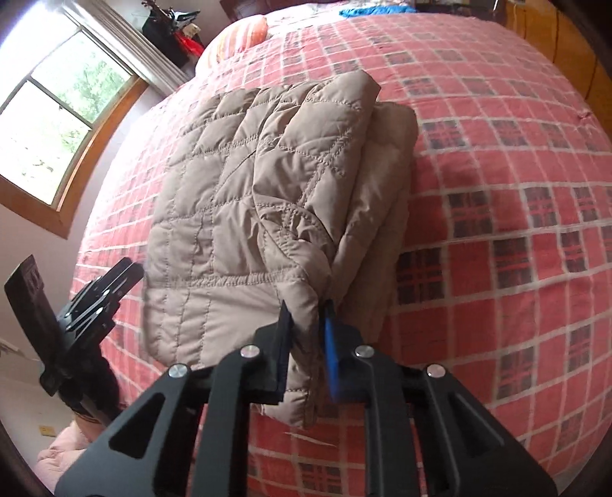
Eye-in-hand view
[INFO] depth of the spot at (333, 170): 129mm
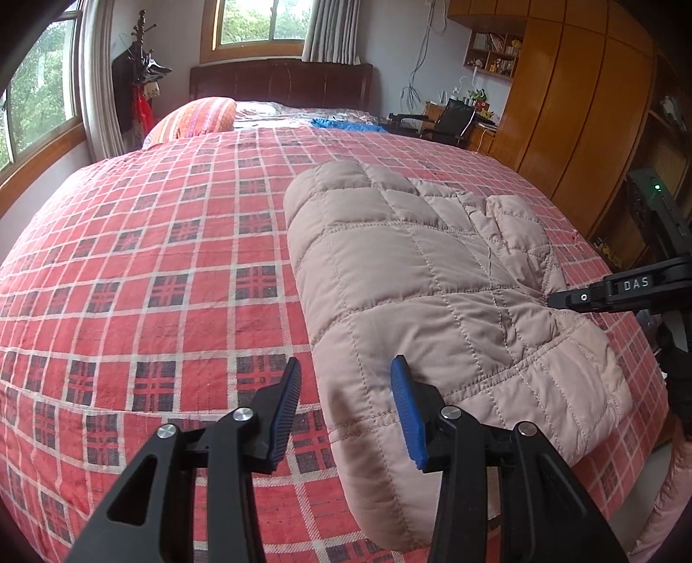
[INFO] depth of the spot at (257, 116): 1806mm
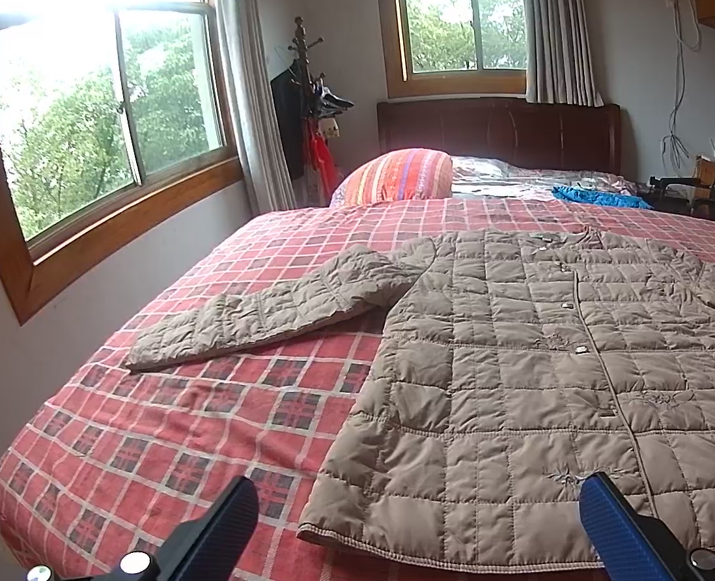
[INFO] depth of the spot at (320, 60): 2896mm
